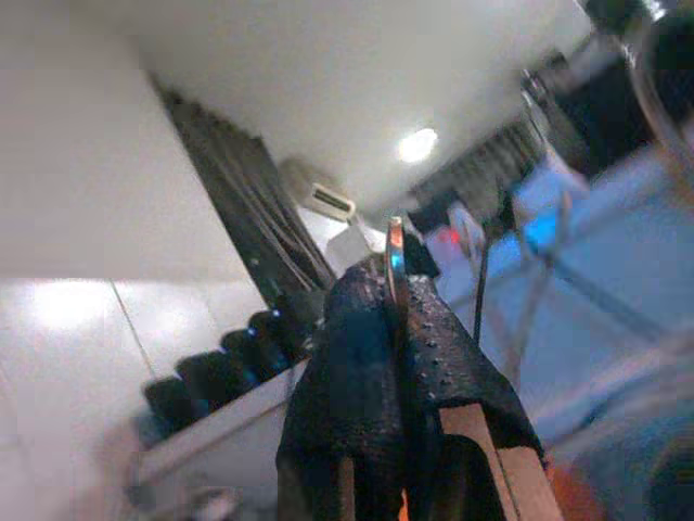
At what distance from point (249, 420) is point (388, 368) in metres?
0.655

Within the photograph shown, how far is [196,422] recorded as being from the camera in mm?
743

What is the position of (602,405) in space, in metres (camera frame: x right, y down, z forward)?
(0.284, 0.163, 0.489)

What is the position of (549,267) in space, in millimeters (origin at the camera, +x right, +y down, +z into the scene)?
(231, 8, 506)

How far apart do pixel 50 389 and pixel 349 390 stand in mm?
842

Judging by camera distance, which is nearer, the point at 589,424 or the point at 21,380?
the point at 589,424

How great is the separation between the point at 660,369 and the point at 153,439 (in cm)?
81.9

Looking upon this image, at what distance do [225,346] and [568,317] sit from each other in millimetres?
570

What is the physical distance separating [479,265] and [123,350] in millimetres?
724

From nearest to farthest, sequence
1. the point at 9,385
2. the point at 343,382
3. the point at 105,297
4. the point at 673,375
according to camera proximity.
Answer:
1. the point at 343,382
2. the point at 673,375
3. the point at 9,385
4. the point at 105,297

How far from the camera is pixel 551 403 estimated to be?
51.2 centimetres

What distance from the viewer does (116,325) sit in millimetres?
891

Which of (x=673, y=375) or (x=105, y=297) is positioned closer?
(x=673, y=375)

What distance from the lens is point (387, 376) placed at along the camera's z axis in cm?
6.4

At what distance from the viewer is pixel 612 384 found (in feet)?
1.608

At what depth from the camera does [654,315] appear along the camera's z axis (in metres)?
0.477

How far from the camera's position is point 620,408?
1.570ft

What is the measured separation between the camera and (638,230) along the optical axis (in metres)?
0.482

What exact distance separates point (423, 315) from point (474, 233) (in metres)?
0.492

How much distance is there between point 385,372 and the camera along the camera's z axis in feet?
0.211

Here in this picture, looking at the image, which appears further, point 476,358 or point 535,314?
point 535,314

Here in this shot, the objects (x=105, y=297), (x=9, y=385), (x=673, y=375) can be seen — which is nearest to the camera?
(x=673, y=375)

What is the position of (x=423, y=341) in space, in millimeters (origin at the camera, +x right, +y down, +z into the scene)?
(11, 13, 68)
